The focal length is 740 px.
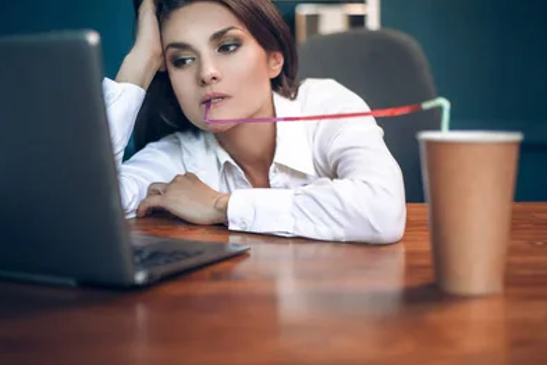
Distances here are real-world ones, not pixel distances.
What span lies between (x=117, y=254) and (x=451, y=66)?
358 centimetres

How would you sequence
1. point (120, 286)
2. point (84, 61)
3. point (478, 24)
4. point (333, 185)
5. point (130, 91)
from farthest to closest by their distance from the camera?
point (478, 24), point (130, 91), point (333, 185), point (120, 286), point (84, 61)

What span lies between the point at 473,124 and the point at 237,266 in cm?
342

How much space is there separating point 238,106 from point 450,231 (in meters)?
0.82

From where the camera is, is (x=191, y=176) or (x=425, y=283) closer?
(x=425, y=283)

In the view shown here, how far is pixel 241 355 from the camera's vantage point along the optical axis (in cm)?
49

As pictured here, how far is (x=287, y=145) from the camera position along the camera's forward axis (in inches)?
54.8

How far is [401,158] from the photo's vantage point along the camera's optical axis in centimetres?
177

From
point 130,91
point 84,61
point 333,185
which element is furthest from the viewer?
point 130,91

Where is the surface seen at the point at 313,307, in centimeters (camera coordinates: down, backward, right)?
(10, -60, 3)

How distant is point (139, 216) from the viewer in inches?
46.2

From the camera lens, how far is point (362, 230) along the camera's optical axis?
92 centimetres

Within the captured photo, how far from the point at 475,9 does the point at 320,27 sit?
99cm

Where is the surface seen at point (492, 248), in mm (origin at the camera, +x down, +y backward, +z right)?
(54, -619, 180)

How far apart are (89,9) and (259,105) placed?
2731 millimetres

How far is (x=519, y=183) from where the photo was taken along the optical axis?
4028mm

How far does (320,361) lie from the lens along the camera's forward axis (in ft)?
1.55

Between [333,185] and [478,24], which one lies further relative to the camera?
[478,24]

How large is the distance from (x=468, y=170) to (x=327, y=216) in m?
0.38

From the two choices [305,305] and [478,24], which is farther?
[478,24]

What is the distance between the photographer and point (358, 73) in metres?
1.76

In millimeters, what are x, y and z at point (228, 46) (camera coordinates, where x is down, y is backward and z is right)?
(-249, -1355, -82)

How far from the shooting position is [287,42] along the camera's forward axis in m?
1.49
